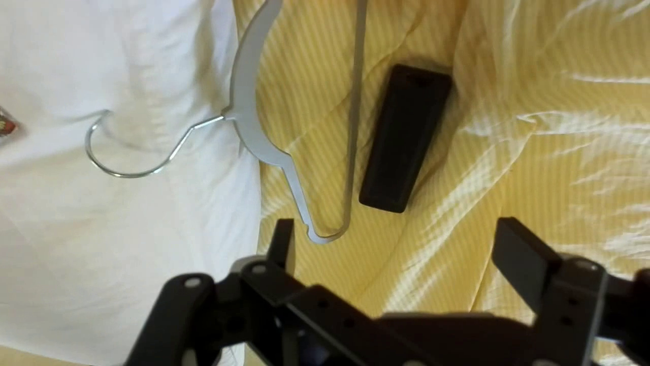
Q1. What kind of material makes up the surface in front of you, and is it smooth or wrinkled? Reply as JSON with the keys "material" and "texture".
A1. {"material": "fabric", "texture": "wrinkled"}

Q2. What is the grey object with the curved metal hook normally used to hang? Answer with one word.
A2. Clothes

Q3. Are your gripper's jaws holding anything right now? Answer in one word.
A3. No

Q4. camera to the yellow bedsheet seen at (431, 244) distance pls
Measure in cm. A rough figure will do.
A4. 44 cm

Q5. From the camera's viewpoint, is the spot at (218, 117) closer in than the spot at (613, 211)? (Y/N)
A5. Y

